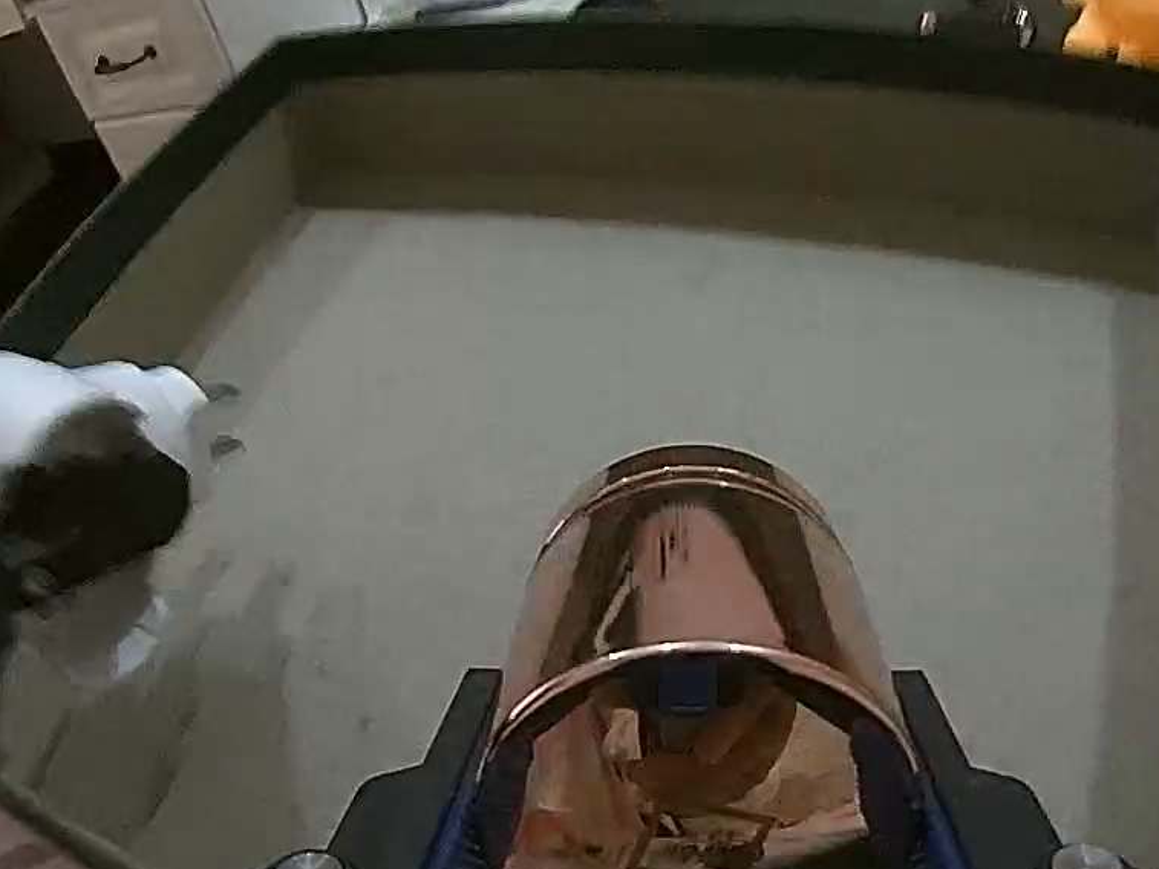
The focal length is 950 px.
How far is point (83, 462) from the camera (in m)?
0.13
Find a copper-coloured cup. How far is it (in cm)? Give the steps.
Pixel: (694, 782)
Edge pixels: (502, 703), (897, 703)
Apparent size = 897 − 502 = 395 px
Real size ≈ 3.9 cm
Distance from the camera = focal length × real size ÷ apparent size = 950 × 3.9 ÷ 395 = 9.4 cm
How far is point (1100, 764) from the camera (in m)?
0.15
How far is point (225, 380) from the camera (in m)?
0.24
